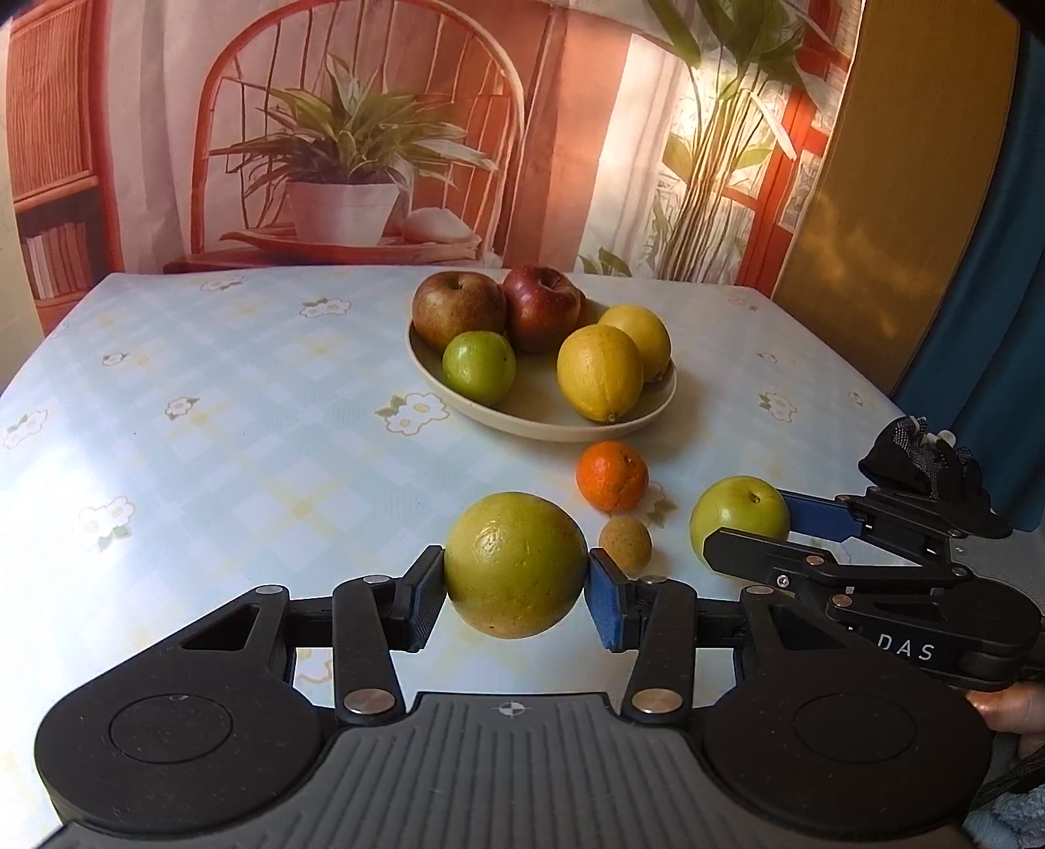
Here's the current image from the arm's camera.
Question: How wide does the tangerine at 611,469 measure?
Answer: 4.0 cm

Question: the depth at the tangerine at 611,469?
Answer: 25.1 cm

